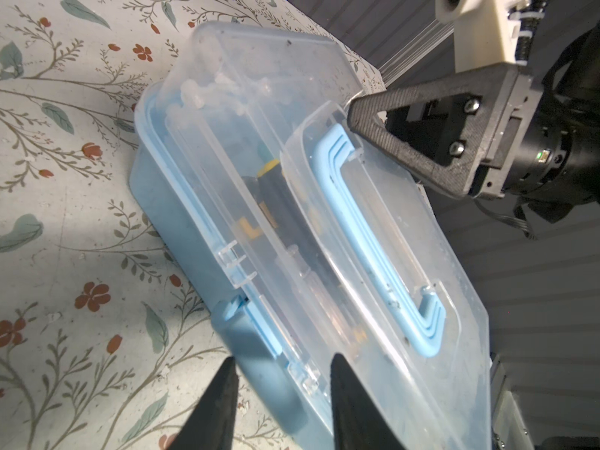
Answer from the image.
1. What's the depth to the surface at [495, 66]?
About 137mm
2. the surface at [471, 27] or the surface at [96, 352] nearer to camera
The surface at [96, 352]
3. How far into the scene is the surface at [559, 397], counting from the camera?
About 534mm
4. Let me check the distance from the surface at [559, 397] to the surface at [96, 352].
About 783mm
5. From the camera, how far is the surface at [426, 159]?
About 155mm
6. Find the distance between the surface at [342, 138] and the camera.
About 141mm
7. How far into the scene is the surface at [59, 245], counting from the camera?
About 140mm
